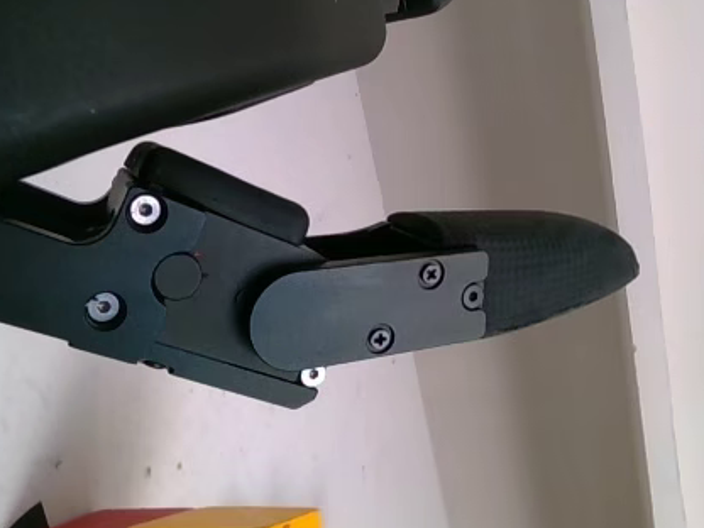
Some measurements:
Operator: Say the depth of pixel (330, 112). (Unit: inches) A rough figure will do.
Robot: Pixel (330, 112) sits about 17 inches away.
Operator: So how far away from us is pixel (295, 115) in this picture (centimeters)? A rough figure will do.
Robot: That's 39 centimeters.
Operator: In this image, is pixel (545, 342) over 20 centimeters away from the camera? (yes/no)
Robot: Yes.
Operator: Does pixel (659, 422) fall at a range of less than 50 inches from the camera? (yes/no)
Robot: Yes.
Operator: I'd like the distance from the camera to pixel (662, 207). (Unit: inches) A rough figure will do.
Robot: It's 19 inches away.
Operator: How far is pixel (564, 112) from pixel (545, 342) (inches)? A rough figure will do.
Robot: Looks like 8 inches.
